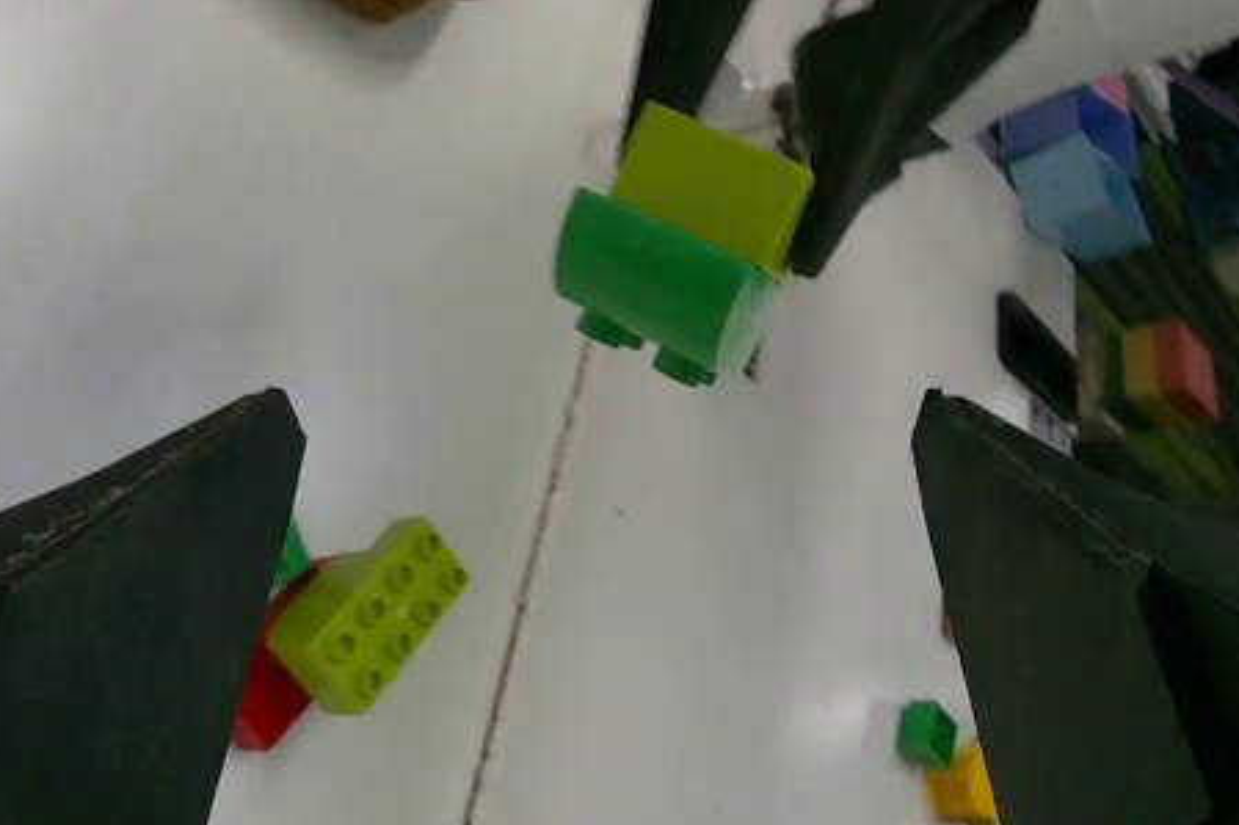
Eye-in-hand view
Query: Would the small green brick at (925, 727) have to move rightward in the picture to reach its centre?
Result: no
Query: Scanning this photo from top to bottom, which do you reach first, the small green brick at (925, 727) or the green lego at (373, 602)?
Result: the green lego
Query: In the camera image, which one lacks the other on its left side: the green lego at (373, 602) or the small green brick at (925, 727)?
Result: the green lego
